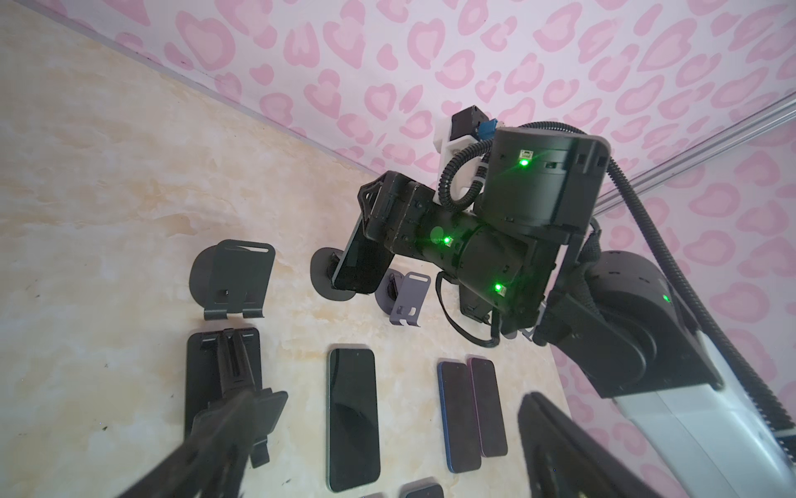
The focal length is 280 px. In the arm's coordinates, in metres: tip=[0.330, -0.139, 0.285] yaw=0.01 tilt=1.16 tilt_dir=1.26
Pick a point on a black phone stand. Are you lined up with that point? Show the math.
Black phone stand: pixel (225, 367)
Where the gripper would land if it went straight down: (221, 438)
Error right in the image ~ -0.021 m
Error up in the image ~ 0.051 m
Image right, in the arm's axes = (cos(yaw), sin(yaw)) = (cos(0.01), sin(0.01)) = (1.000, 0.010)
Image up, in the arm's axes = (-sin(yaw), cos(yaw)) = (-0.010, 1.000)
Move = error right * image right + error up * image up = -0.021 * (1.000, 0.010) + 0.051 * (-0.010, 1.000) = (-0.022, 0.051) m
Goal = tip + move = (0.330, -0.139) + (-0.022, 0.051) = (0.308, -0.088) m
Distance to move = sqrt((-0.022)**2 + 0.051**2) = 0.056 m
Lined up (within 0.02 m)? 0.056 >= 0.02, so no
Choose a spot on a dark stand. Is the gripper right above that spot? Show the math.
Dark stand: pixel (230, 270)
Where the gripper would land if it went straight down: (221, 438)
Error right in the image ~ -0.043 m (measured in the arm's xy plane; from this camera angle, the point appears right of the landing spot)
Error up in the image ~ 0.136 m
Image right, in the arm's axes = (cos(yaw), sin(yaw)) = (cos(0.01), sin(0.01)) = (1.000, 0.010)
Image up, in the arm's axes = (-sin(yaw), cos(yaw)) = (-0.010, 1.000)
Move = error right * image right + error up * image up = -0.043 * (1.000, 0.010) + 0.136 * (-0.010, 1.000) = (-0.044, 0.136) m
Goal = tip + move = (0.330, -0.139) + (-0.044, 0.136) = (0.286, -0.003) m
Distance to move = sqrt((-0.044)**2 + 0.136**2) = 0.143 m
Lined up (within 0.02 m)? 0.143 >= 0.02, so no
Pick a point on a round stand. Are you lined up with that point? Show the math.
Round stand: pixel (321, 258)
Where the gripper would land if it went straight down: (221, 438)
Error right in the image ~ 0.074 m
Error up in the image ~ 0.221 m
Image right, in the arm's axes = (cos(yaw), sin(yaw)) = (cos(0.01), sin(0.01)) = (1.000, 0.010)
Image up, in the arm's axes = (-sin(yaw), cos(yaw)) = (-0.010, 1.000)
Move = error right * image right + error up * image up = 0.074 * (1.000, 0.010) + 0.221 * (-0.010, 1.000) = (0.072, 0.222) m
Goal = tip + move = (0.330, -0.139) + (0.072, 0.222) = (0.402, 0.083) m
Distance to move = sqrt(0.072**2 + 0.222**2) = 0.233 m
Lined up (within 0.02 m)? 0.233 >= 0.02, so no
